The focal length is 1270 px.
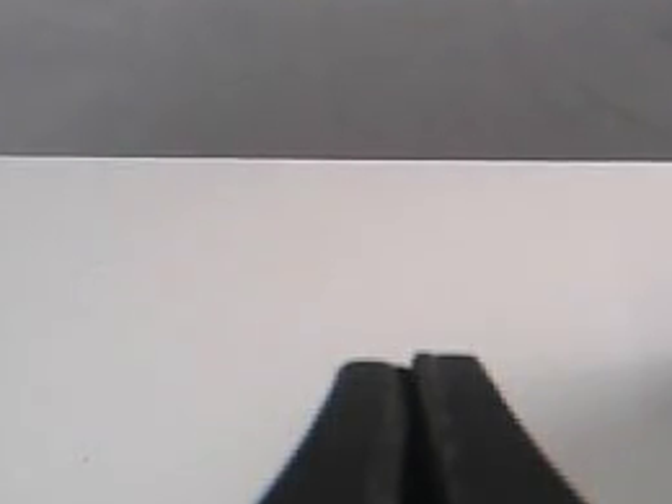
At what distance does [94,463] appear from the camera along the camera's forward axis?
0.46 m

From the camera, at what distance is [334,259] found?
22.92 inches

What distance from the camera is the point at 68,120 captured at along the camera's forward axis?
2.930 ft

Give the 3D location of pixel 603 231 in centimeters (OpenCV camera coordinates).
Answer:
(12.5, -1.0, 59.0)

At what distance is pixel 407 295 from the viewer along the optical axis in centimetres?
55.0

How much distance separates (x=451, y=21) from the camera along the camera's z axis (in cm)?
83.9

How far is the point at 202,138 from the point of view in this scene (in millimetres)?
894

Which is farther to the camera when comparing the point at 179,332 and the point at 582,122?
the point at 582,122

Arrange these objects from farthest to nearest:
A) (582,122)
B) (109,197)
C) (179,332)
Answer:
1. (582,122)
2. (109,197)
3. (179,332)

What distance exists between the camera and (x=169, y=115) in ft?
2.91

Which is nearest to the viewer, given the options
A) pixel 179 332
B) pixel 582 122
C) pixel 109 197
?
pixel 179 332

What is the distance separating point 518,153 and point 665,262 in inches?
13.10

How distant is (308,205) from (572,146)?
30.6cm

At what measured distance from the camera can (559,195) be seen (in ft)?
2.05

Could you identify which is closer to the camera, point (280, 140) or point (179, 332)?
point (179, 332)

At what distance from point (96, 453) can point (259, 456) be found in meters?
0.06

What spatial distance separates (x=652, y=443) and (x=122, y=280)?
250 mm

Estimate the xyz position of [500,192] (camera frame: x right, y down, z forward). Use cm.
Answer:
(8.2, -3.0, 63.1)

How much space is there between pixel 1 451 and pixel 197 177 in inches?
9.10

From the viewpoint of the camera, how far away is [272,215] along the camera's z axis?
626 millimetres

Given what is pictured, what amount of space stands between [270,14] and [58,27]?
0.14 m

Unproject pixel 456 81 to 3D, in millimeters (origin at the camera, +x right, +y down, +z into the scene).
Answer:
(82, -116, 858)
